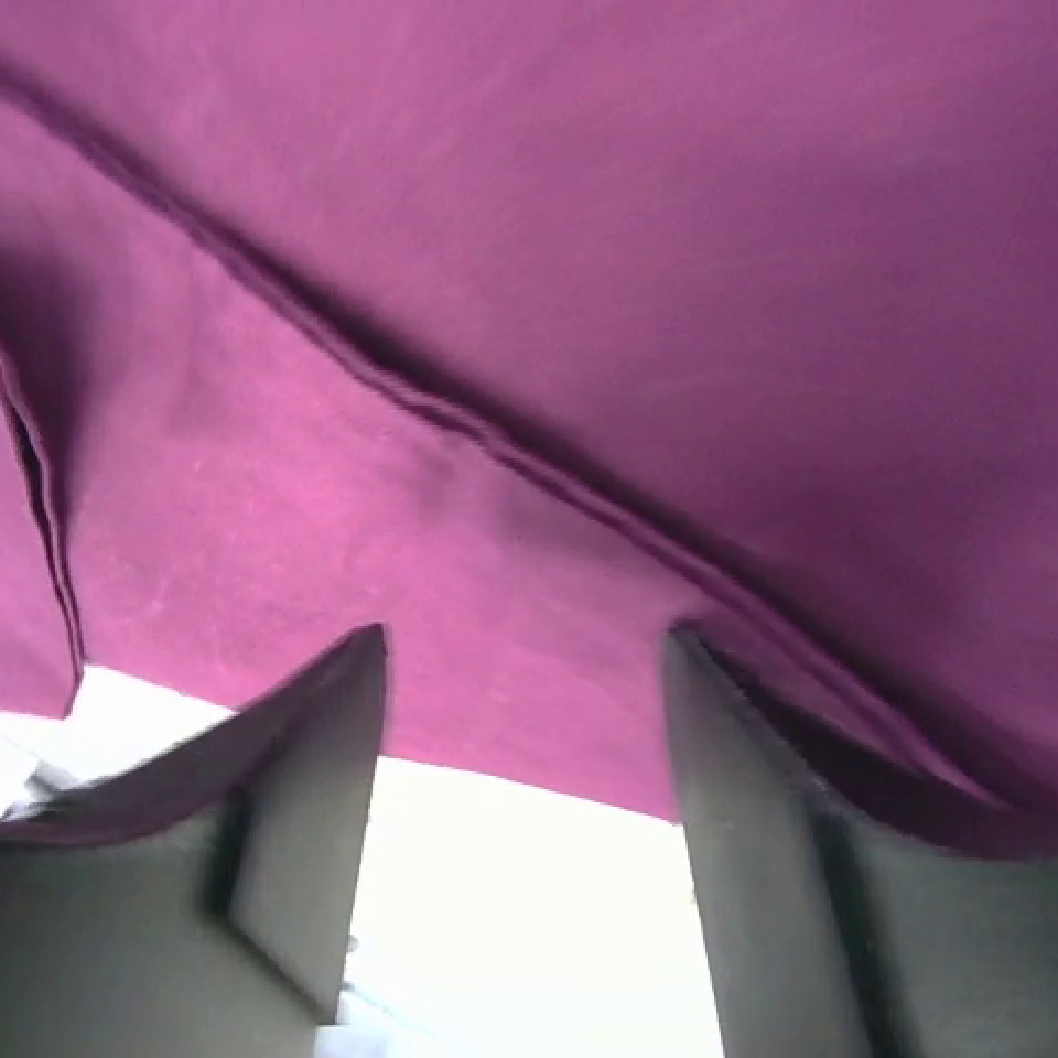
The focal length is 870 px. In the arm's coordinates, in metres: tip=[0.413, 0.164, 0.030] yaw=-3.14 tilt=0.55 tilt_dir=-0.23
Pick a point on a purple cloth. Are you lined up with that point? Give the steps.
Purple cloth: pixel (530, 336)
Where the gripper would land: (566, 592)
Error right in the image ≈ -0.008 m
Error up in the image ≈ 0.049 m
Image right, in the arm's axes = (cos(yaw), sin(yaw)) = (cos(-3.14), sin(-3.14)) = (-1.000, -0.002)
Image up, in the arm's axes = (-sin(yaw), cos(yaw)) = (0.002, -1.000)
Move = error right · image right + error up · image up = -0.008 · (-1.000, -0.002) + 0.049 · (0.002, -1.000) = (0.008, -0.049) m
Target = tip + move = (0.413, 0.164) + (0.008, -0.049) = (0.421, 0.115) m
Distance to move = √(0.008² + (-0.049)²) = 0.050 m
Lined up (within 0.02 m)? 0.050 ≥ 0.02, so no
